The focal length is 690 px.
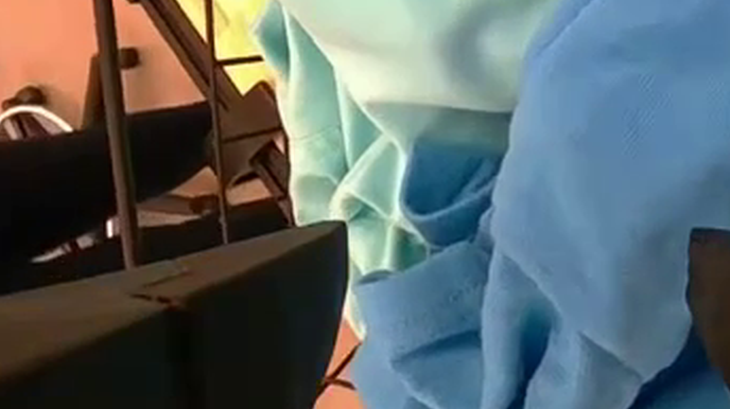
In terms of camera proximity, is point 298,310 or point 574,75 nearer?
point 298,310

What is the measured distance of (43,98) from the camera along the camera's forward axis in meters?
1.937

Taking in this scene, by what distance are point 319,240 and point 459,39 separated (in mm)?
68

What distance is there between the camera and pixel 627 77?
107 mm

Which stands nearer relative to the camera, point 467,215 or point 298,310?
point 298,310

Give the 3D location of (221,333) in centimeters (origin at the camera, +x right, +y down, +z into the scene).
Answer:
(-1.3, 1.2, 6.9)

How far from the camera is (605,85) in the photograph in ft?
0.357

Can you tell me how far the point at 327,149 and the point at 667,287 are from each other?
0.427 ft

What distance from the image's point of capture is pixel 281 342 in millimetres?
83

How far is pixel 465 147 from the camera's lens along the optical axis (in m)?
0.170

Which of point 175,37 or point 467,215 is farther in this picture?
point 175,37

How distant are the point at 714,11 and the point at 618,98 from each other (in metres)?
0.020

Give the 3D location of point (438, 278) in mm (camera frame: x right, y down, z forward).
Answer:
(18, 17, 162)

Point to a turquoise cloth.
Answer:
(580,285)

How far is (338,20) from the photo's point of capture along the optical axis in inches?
6.06

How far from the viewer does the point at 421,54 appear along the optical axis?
0.149 m

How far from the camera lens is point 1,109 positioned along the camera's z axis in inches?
81.37

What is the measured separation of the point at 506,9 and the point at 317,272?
75mm
